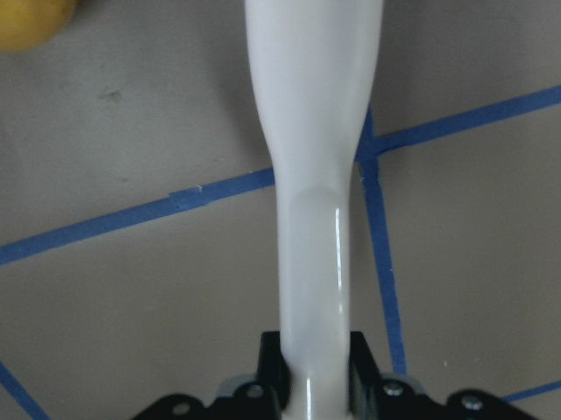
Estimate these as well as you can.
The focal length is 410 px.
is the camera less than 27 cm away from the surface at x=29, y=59 yes
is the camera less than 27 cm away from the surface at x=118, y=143 yes
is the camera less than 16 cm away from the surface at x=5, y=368 no
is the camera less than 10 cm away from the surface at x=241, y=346 no
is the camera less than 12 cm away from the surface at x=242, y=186 no
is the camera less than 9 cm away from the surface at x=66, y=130 no
